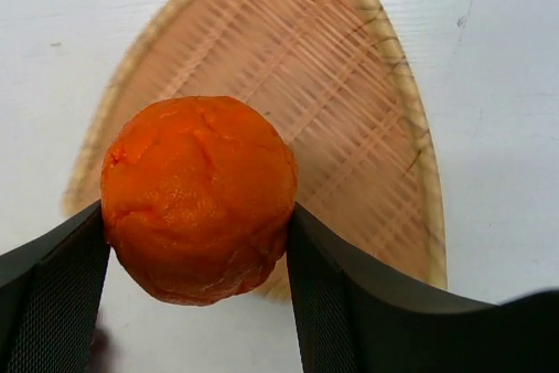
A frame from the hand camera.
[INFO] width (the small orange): 5.7 cm
